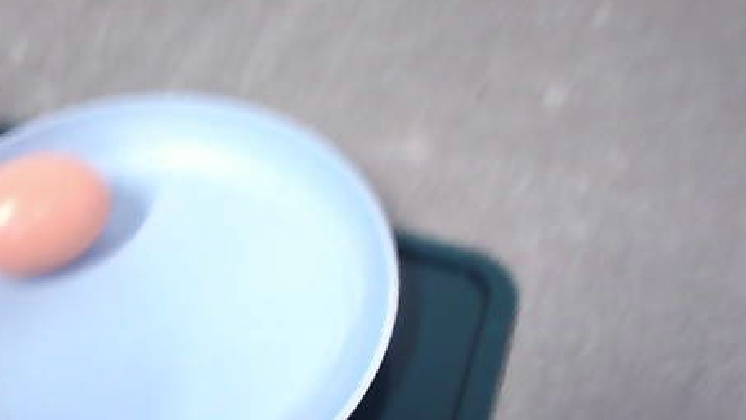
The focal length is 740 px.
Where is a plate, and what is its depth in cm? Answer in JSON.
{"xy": [113, 401], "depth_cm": 27.9}
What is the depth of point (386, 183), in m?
0.362
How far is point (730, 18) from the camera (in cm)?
46.1
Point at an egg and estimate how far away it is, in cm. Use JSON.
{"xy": [33, 213], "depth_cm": 28.4}
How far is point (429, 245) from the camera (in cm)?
33.3
